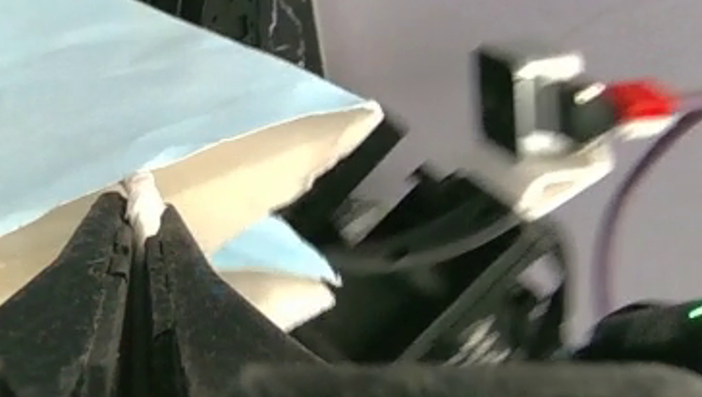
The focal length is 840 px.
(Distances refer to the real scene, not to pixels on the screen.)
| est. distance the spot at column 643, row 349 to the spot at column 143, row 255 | 24.4 cm |
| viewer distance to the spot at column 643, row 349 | 32.2 cm |
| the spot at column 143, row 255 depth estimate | 11.7 cm |
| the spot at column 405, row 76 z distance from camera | 68.3 cm |
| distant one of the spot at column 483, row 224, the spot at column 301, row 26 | The spot at column 301, row 26 |
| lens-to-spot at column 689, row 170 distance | 60.8 cm |
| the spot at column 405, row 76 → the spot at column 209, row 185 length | 54.0 cm |
